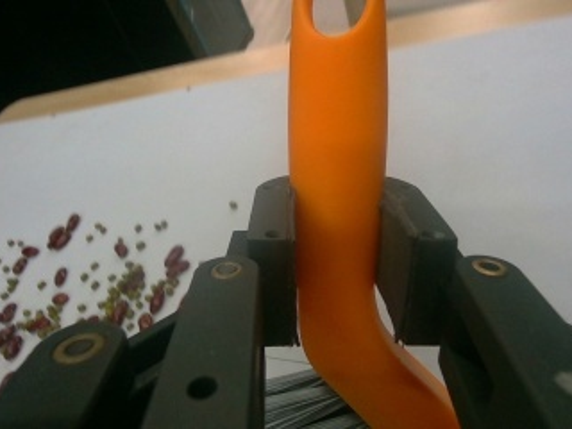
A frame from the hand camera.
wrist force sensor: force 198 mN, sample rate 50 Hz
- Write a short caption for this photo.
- Gripper at work over a white table
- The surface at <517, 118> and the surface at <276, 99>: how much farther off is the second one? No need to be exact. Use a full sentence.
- The additional distance from the camera to the surface at <276, 99>, beyond the surface at <517, 118>, is 11 centimetres.
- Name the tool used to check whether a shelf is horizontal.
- A spirit level
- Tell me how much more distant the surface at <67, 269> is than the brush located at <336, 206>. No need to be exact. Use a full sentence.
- Seen from the camera, the surface at <67, 269> lies further off than the brush located at <336, 206> by about 20 centimetres.
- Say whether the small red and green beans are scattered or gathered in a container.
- Scattered loose
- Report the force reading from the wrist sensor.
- The wrist sensor reads a force of 198 mN.
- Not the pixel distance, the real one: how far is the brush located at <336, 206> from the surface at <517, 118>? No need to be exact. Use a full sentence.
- The surface at <517, 118> lies at a distance from the brush located at <336, 206> of about 21 centimetres.
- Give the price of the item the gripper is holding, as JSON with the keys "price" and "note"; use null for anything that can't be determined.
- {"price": null, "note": "The price can't be told from the photo."}
